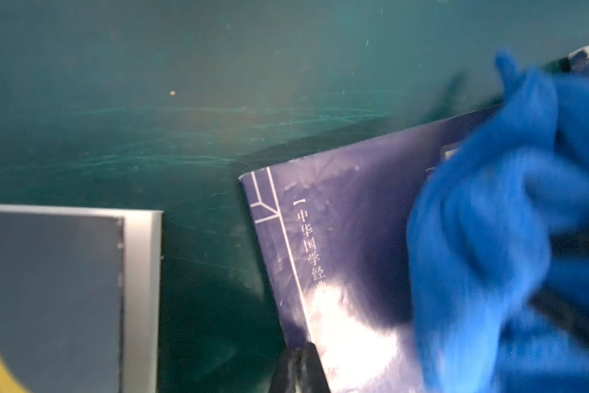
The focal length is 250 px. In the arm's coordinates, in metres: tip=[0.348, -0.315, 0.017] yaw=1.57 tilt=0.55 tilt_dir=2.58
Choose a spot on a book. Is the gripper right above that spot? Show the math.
Book: at (352, 234)
Spot straight below the gripper: (301, 336)
Error right in the image ≈ 0.020 m
Error up in the image ≈ 0.036 m
Image right, in the arm's axes = (cos(yaw), sin(yaw)) = (cos(1.57), sin(1.57)) = (0.001, 1.000)
Image up, in the arm's axes = (-sin(yaw), cos(yaw)) = (-1.000, 0.001)
Move = error right × image right + error up × image up = 0.020 × (0.001, 1.000) + 0.036 × (-1.000, 0.001) = (-0.036, 0.020) m
Target = tip + move = (0.348, -0.315) + (-0.036, 0.020) = (0.312, -0.295) m
Distance to move = √((-0.036)² + 0.020²) = 0.041 m
Lined up (within 0.02 m)? 0.041 ≥ 0.02, so no
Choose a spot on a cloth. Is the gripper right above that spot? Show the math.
Cloth: at (509, 234)
Spot straight below the gripper: (301, 336)
Error right in the image ≈ 0.054 m
Error up in the image ≈ 0.039 m
Image right, in the arm's axes = (cos(yaw), sin(yaw)) = (cos(1.57), sin(1.57)) = (0.001, 1.000)
Image up, in the arm's axes = (-sin(yaw), cos(yaw)) = (-1.000, 0.001)
Move = error right × image right + error up × image up = 0.054 × (0.001, 1.000) + 0.039 × (-1.000, 0.001) = (-0.039, 0.054) m
Target = tip + move = (0.348, -0.315) + (-0.039, 0.054) = (0.309, -0.261) m
Distance to move = √((-0.039)² + 0.054²) = 0.067 m
Lined up (within 0.02 m)? 0.067 ≥ 0.02, so no
